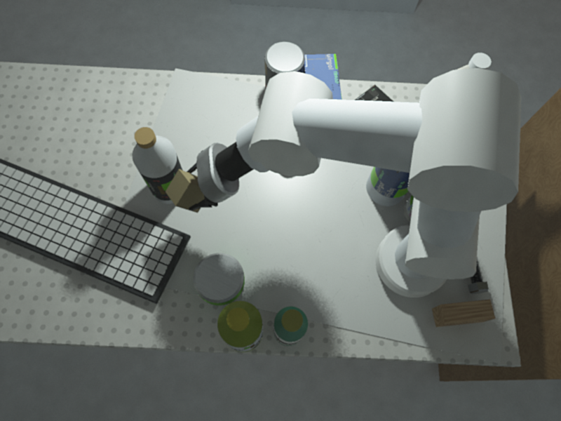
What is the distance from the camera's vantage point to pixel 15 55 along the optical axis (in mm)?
1990

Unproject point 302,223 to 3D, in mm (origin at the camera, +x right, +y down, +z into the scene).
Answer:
(41, 24, 820)

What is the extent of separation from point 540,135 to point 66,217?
3.328ft

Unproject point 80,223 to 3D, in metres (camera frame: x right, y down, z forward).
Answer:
(-0.354, 0.023, 0.790)

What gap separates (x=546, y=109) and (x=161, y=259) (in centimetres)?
88.7

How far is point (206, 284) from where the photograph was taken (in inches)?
29.10

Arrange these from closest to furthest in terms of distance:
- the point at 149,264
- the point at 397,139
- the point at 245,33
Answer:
the point at 397,139, the point at 149,264, the point at 245,33

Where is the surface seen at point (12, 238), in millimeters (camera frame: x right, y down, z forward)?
(-468, 48, 780)

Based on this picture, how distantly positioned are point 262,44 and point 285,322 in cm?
169.4

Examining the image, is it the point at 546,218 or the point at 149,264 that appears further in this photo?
the point at 546,218

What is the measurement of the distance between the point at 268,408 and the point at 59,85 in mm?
1162

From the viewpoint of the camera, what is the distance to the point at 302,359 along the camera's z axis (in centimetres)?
155.6

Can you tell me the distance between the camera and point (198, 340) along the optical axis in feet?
2.43

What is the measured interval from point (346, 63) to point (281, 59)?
4.274 feet

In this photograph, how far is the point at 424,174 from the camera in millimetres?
400

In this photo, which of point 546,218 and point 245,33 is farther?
point 245,33

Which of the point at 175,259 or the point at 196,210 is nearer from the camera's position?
the point at 196,210

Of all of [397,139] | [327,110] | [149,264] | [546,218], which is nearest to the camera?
[397,139]

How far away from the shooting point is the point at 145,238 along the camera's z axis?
0.78 m

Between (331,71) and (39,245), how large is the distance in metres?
0.61

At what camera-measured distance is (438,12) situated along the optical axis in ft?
7.05

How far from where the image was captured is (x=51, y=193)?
31.88 inches

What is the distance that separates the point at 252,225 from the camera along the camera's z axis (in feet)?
2.68
